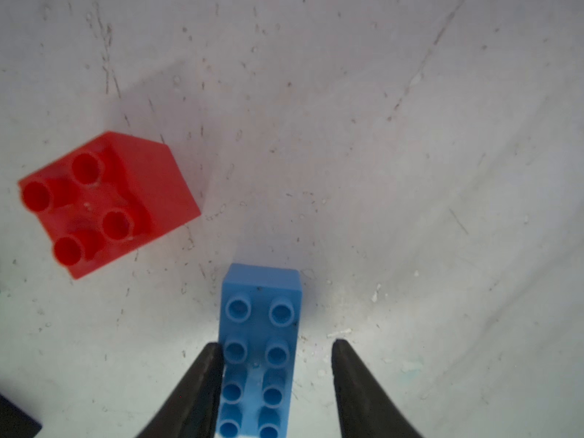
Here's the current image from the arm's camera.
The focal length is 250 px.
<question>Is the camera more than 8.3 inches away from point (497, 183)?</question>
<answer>nope</answer>
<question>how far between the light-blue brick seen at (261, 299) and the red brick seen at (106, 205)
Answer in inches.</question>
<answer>2.4 inches</answer>
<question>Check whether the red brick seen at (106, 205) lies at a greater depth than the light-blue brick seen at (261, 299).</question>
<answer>nope</answer>
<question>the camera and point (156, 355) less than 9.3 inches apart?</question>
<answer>yep</answer>
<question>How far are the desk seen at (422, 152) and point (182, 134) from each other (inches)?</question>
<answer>4.1 inches</answer>
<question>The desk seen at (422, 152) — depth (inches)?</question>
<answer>4.4 inches</answer>
